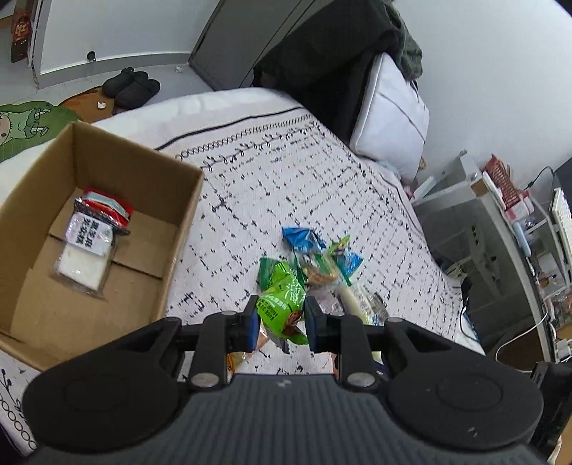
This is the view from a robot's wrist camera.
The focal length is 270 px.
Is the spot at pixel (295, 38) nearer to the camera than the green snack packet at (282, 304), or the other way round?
the green snack packet at (282, 304)

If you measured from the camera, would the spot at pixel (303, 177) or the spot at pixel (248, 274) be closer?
the spot at pixel (248, 274)

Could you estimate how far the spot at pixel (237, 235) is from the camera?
0.332 m

